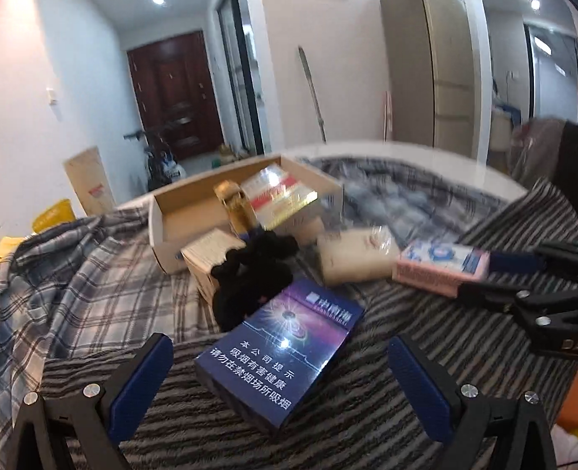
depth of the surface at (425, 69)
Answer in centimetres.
around 130.1 cm
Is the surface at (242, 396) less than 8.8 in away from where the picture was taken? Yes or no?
yes
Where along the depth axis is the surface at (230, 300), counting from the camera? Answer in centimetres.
around 16.5 cm
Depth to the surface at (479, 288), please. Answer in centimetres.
around 12.7 cm
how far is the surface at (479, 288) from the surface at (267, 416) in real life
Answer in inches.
around 5.6 in
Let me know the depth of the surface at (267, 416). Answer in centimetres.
around 8.4 cm
